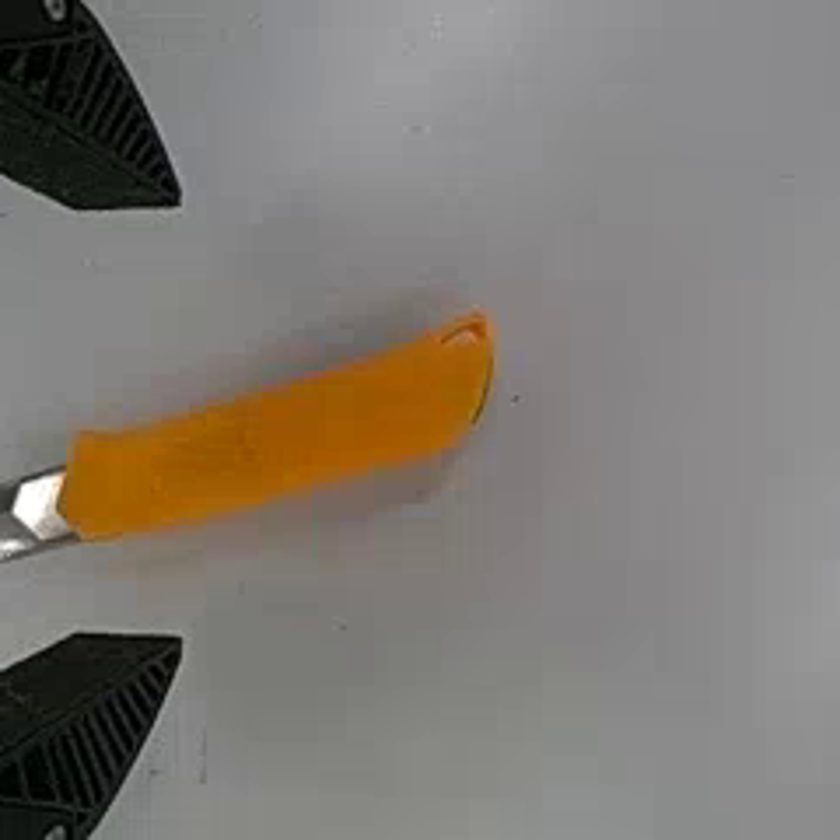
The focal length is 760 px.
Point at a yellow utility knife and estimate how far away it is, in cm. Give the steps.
Location: (379, 411)
Edge pixels: (218, 406), (248, 507)
Size in pixels = √((248 − 218)² + (507 − 406)²) = 105 px
Real size ≈ 3.0 cm
Distance = focal length × real size / size in pixels = 760 × 3.0 / 105 = 21.7 cm
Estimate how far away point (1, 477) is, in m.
0.207
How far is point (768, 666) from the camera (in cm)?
25.6
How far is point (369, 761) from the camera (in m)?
0.218
